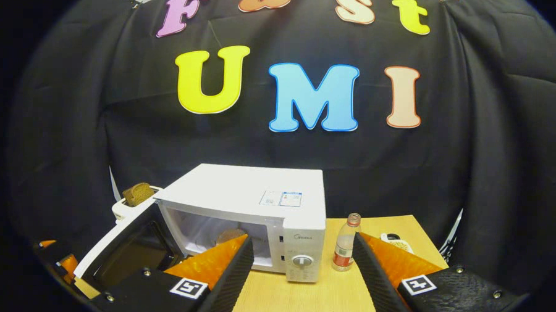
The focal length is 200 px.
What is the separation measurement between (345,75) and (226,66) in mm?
476

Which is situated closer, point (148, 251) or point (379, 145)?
point (148, 251)

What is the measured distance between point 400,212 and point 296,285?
65.4cm

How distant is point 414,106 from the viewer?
667mm

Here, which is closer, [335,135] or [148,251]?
[148,251]

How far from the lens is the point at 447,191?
69.9 cm

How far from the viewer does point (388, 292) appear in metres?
0.060

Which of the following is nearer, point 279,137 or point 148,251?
point 148,251

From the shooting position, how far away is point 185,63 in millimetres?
709

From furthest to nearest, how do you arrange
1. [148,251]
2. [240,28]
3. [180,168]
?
[180,168] → [240,28] → [148,251]

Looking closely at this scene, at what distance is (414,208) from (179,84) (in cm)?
125.8

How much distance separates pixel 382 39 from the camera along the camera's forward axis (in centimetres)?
61.6

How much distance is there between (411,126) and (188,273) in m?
0.885

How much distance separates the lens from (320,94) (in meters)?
0.711

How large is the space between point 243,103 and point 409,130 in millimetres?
700

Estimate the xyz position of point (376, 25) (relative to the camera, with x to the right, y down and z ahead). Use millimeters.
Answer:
(403, -651, 600)

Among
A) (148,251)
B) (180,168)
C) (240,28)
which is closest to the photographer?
(148,251)

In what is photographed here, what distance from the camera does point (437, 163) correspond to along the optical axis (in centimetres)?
69.2

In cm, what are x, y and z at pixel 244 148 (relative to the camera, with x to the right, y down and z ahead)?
(-13.4, -3.2, 79.0)

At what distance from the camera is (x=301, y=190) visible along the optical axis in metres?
0.465

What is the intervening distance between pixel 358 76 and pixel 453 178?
72.7cm

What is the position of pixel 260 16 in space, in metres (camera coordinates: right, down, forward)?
(-0.098, -0.666, 0.641)

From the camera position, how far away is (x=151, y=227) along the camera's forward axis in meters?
0.372
